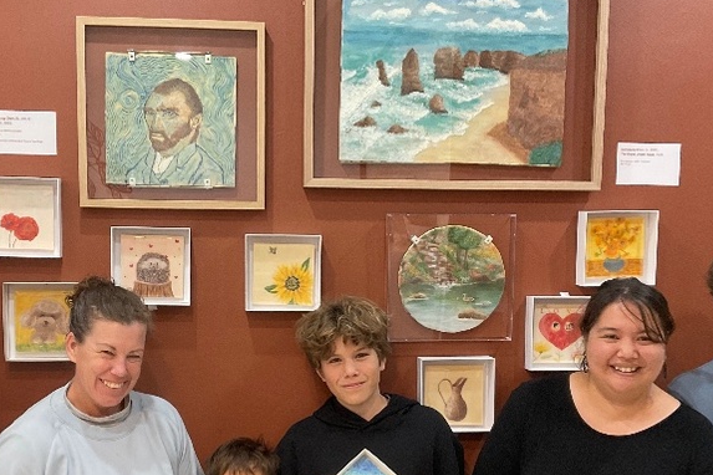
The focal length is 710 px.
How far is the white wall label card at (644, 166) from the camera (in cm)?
257.8
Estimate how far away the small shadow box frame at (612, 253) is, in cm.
256.4
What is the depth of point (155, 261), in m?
2.436
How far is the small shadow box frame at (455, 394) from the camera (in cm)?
255.3
